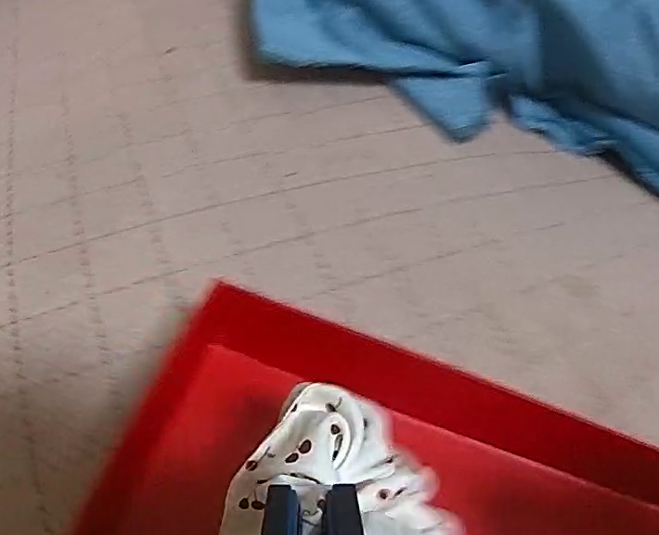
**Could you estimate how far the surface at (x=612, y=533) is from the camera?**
roughly 187mm

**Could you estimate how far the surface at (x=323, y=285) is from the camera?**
roughly 254mm

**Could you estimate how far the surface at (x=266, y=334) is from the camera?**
roughly 196mm

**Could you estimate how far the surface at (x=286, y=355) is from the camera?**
roughly 200mm

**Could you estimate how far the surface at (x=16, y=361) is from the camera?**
roughly 192mm

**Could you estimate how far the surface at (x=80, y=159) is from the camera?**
roughly 286mm

